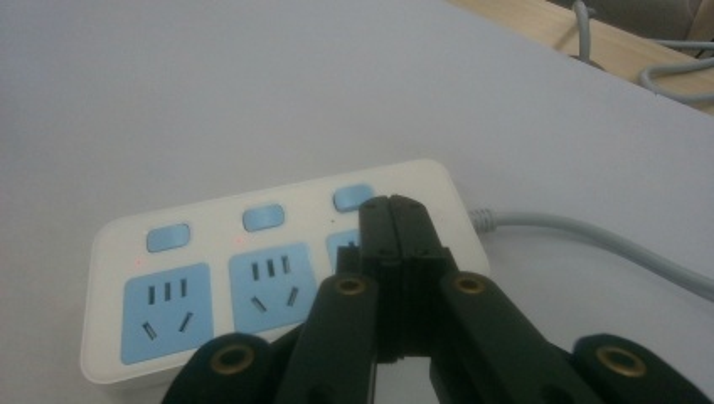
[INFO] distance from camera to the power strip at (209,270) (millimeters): 154
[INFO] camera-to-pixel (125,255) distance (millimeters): 157
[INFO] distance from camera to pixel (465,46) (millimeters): 279
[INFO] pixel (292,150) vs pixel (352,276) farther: pixel (292,150)
